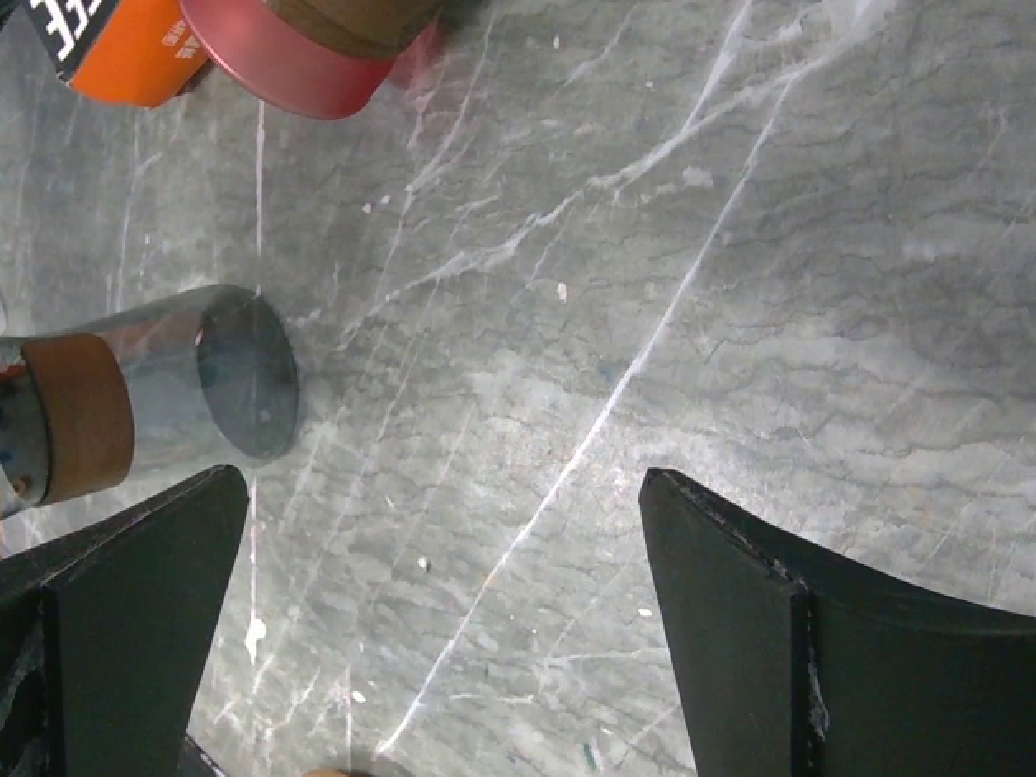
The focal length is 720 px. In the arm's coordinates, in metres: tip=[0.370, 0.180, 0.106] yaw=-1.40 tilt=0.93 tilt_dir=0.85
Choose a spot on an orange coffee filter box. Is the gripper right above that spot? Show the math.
Orange coffee filter box: pixel (119, 42)
Spot straight below the gripper: (649, 407)
Gap right in the picture ≈ -0.212 m
Gap up in the picture ≈ 0.130 m
Picture right, in the arm's axes = (cos(yaw), sin(yaw)) = (cos(-1.40), sin(-1.40)) = (0.170, -0.985)
Picture up, in the arm's axes = (-sin(yaw), cos(yaw)) = (0.985, 0.170)
Move = gap right × picture right + gap up × picture up = -0.212 × (0.170, -0.985) + 0.130 × (0.985, 0.170) = (0.092, 0.231) m
New position = tip + move = (0.370, 0.180) + (0.092, 0.231) = (0.462, 0.411) m
Distance to move = √(0.092² + 0.231²) = 0.249 m
Lined up (within 0.02 m)? 0.249 ≥ 0.02, so no
